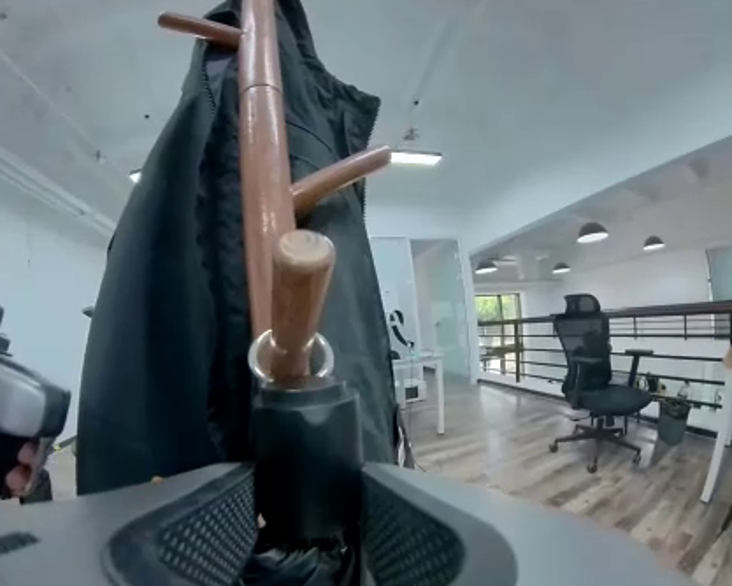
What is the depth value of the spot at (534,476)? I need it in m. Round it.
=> 1.4
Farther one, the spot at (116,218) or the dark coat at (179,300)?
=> spot at (116,218)
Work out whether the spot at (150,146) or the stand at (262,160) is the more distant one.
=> spot at (150,146)
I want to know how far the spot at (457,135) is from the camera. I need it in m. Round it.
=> 3.5
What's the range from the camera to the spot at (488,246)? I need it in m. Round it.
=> 4.0
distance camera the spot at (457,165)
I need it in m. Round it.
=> 3.9
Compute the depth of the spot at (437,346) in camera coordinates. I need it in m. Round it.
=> 4.2
